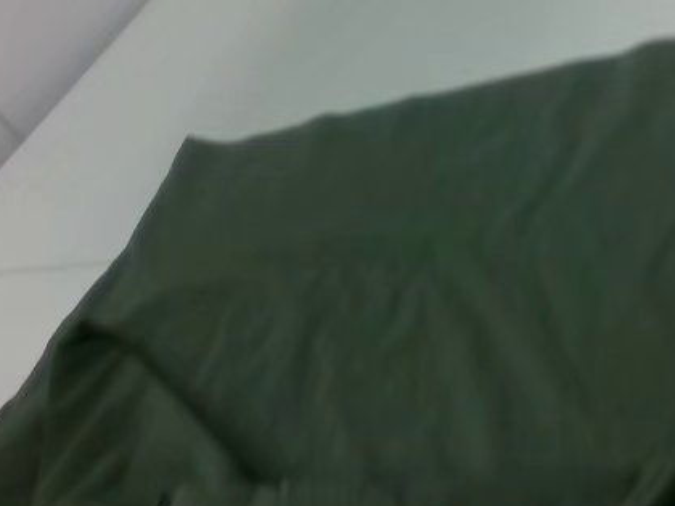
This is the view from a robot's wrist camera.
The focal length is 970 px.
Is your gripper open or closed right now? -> Can't tell from this view
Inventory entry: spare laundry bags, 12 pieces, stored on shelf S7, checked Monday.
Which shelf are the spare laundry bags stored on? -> They are stored on shelf S7.
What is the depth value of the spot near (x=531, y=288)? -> 42.3 cm
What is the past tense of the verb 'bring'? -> Brought
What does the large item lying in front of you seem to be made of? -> It seems to be made of soft fabric.
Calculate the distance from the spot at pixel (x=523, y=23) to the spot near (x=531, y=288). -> 26.1 cm
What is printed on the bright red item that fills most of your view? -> The item filling most of the view is dark green rather than bright red, and no print can be seen on it.
